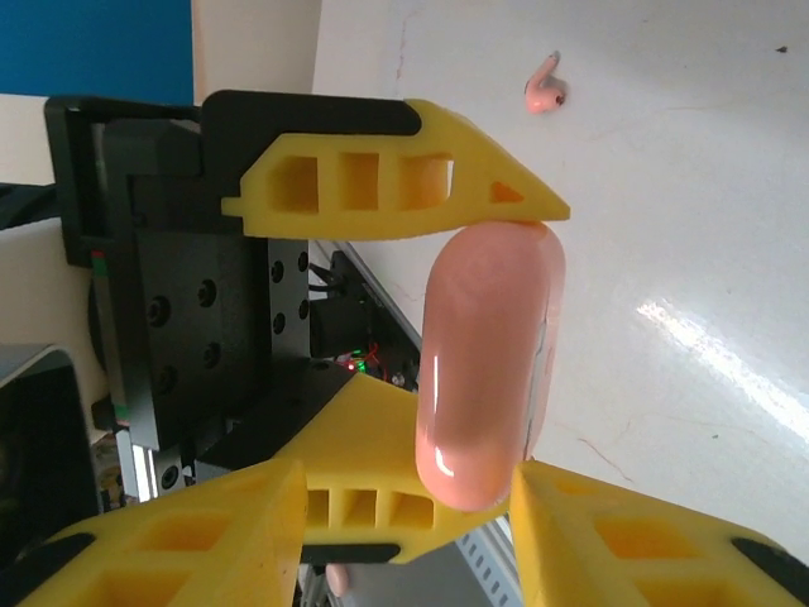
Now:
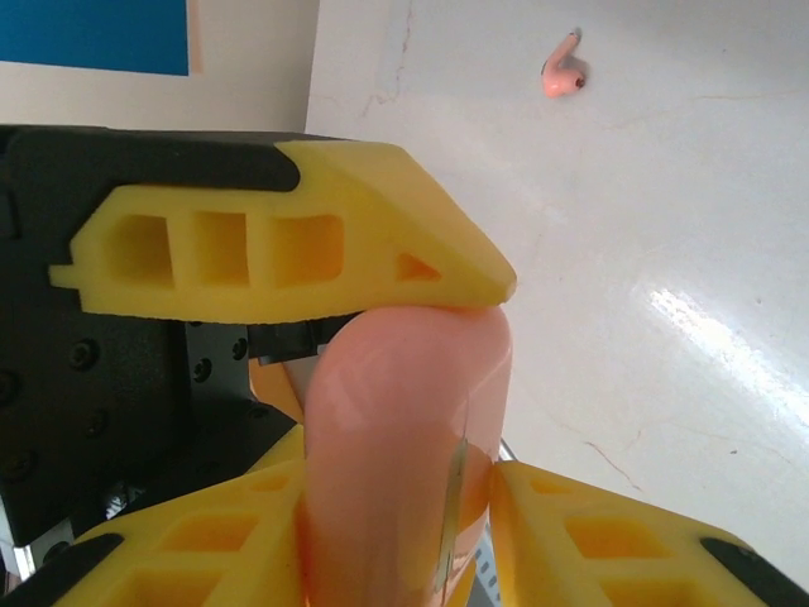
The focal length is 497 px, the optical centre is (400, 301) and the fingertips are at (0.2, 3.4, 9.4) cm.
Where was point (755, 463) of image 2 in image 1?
[735, 446]
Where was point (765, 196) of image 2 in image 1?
[729, 195]
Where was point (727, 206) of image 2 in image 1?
[696, 206]
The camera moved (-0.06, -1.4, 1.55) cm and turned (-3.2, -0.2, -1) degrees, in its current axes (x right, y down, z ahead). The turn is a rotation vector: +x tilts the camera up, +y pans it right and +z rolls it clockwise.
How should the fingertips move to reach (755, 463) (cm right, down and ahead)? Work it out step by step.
Same point in image 1: (735, 446)
Lens distortion: small
Without the rotation = (735, 446) rotated by (3.2, 0.2, 1) degrees = (730, 422)
Parallax in y = 422 - 463 = -41 px
Pixels from centre = 422 - 301 = 121 px
Depth = (focal length * move down - pixels from centre * move ahead) / parallax = (497 * (-1.4) - 121 * 1.55) / (-41) = (-695.8 - 187.55) / (-41) = -883.35 / (-41) = 21.5 cm
Right of the camera: about 15.5 cm
Down from the camera: about 7.1 cm
Offset = (right, down, depth) - fingertips = (15.5, 7.1, 21.5) - (0.2, 3.4, 9.4) = (15.3, 3.7, 12.1) cm
If I closed now, would that point be between the fingertips? no
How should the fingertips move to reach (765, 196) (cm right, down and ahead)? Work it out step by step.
Same point in image 1: (729, 195)
Lens distortion: small
Without the rotation = (729, 195) rotated by (3.2, 0.2, 1) degrees = (738, 171)
Parallax in x = 738 - 765 = -27 px
Pixels from centre = 738 - 400 = 338 px
Depth = (focal length * move right - pixels from centre * move ahead) / parallax = (497 * (-0.06) - 338 * 1.55) / (-27) = (-29.82 - 523.9) / (-27) = -553.72 / (-27) = 20.5 cm
Right of the camera: about 15.3 cm
Down from the camera: about -4.4 cm
Offset = (right, down, depth) - fingertips = (15.3, -4.4, 20.5) - (0.2, 3.4, 9.4) = (15.1, -7.8, 11.1) cm
If I closed now, would that point be between the fingertips? no
